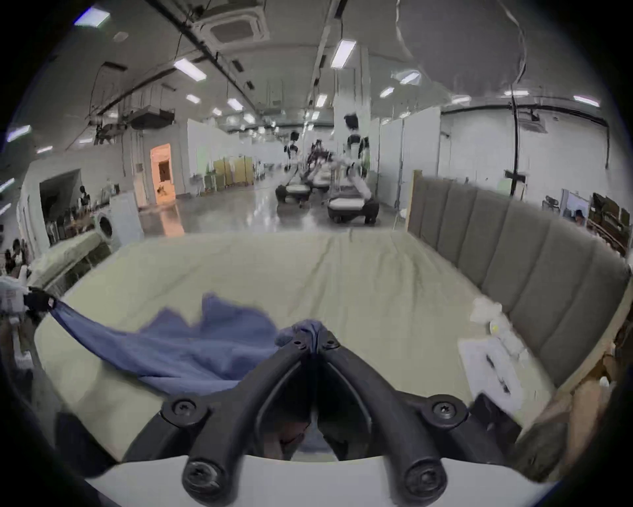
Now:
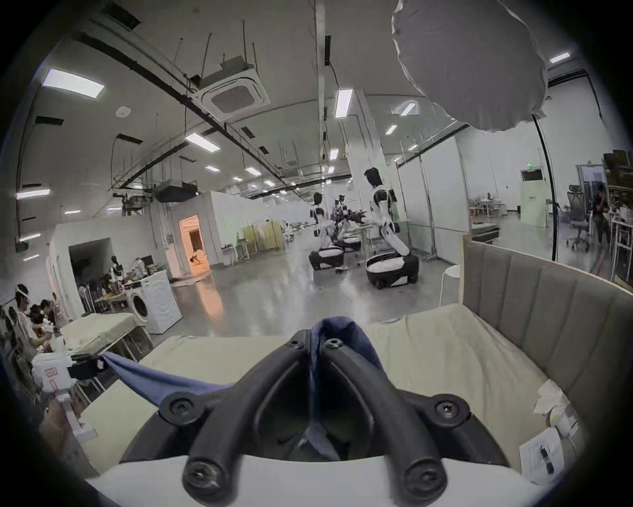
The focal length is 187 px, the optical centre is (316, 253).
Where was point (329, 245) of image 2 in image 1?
[297, 182]
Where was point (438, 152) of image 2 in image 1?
[421, 117]
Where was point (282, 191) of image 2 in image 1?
[260, 129]
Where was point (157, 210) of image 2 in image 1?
[129, 139]
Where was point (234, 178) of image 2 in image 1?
[213, 111]
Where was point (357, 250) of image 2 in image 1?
[324, 192]
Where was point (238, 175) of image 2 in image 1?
[218, 107]
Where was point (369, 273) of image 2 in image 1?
[330, 209]
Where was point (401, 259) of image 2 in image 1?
[362, 201]
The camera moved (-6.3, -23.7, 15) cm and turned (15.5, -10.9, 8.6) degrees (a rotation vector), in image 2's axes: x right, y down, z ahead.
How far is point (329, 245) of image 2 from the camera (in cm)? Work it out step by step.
Match in image 1: (297, 182)
Lens distortion: small
Corrected for the turn = (297, 182) rotated by (-15.5, 10.9, -8.6) degrees = (327, 237)
Shift in y = 237 - 245 = -8 px, too small to triangulate
Estimated depth: about 411.8 cm
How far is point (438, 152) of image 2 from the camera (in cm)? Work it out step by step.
Match in image 1: (421, 117)
Lens distortion: too large to triangulate
Estimated depth: about 201.8 cm
